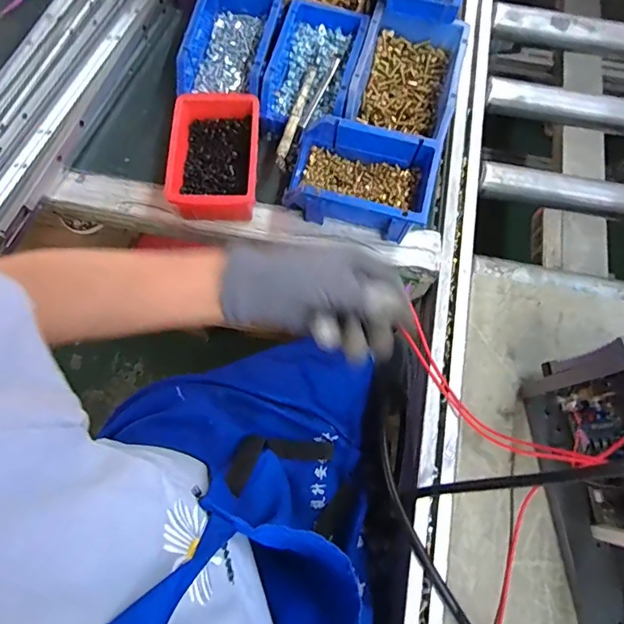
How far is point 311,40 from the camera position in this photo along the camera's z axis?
1.949ft

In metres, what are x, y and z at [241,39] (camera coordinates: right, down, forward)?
(-0.093, -0.359, 0.607)

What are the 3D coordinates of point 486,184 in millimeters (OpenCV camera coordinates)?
(246, -179, 648)

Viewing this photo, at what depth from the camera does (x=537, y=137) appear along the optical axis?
4.774 feet

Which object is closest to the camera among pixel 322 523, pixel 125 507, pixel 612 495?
pixel 125 507

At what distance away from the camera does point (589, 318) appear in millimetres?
566

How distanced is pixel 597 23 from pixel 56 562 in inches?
38.23

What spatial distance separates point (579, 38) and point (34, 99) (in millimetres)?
803

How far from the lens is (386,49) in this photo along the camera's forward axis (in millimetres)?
598

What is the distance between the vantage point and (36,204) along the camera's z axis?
0.531 meters

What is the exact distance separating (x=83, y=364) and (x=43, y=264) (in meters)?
1.014

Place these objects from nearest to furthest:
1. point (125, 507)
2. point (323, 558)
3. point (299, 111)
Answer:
point (125, 507)
point (323, 558)
point (299, 111)

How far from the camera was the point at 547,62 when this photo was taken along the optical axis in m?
1.047

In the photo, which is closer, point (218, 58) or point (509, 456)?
point (509, 456)

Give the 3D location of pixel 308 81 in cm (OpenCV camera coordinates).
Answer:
(-0.4, -28.4, 56.7)

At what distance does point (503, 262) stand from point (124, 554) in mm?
551

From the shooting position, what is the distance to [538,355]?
54.4 centimetres

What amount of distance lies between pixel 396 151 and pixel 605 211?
324 mm

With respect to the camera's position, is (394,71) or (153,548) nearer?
(153,548)

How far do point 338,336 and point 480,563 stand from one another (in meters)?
0.314

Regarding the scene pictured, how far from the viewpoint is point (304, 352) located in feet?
2.191

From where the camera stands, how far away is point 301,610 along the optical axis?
0.325 meters

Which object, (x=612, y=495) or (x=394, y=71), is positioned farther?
(x=394, y=71)
